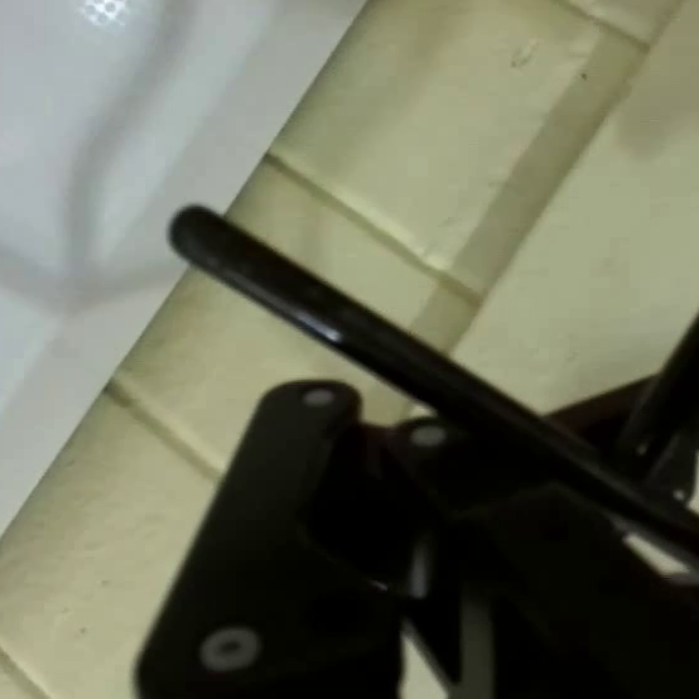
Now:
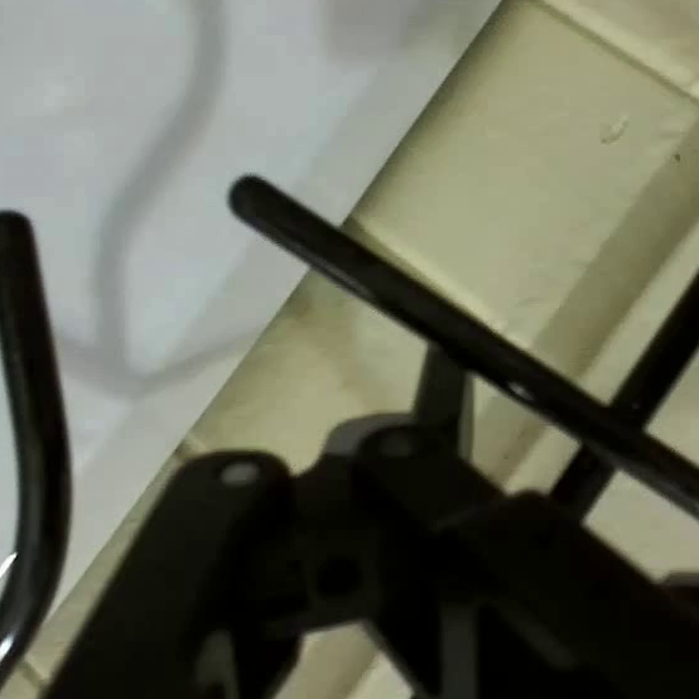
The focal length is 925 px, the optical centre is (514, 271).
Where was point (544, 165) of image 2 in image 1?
[457, 92]
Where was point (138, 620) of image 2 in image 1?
on the gripper
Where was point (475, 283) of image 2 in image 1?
[395, 208]
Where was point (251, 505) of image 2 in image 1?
on the gripper
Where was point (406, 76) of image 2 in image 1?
[317, 4]
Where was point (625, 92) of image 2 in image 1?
[530, 18]
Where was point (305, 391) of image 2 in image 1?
[235, 325]
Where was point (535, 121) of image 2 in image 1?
[447, 50]
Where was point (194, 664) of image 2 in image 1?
on the gripper
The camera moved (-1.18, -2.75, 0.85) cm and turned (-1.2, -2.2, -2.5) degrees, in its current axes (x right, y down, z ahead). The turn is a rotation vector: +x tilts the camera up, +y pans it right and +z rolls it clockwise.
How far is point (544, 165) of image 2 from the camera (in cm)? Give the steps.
In image 1: (457, 92)
Lens distortion: small
Without the rotation = (457, 92) rotated by (1.2, 2.2, 2.5) degrees = (501, 71)
Parallax in y = 71 − 165 = -94 px
Pixels from centre = 71 − 271 = -200 px
Depth = (focal length × move down − pixels from centre × move ahead) ÷ parallax = (925 × (-2.75) − (-200) × 0.85) ÷ (-94) = (-2543.75 − (-170)) ÷ (-94) = -2373.75 ÷ (-94) = 25.3 cm
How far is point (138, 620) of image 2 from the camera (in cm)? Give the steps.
In image 1: it moves with the camera, so can't triangulate
Depth ≈ 8.7 cm
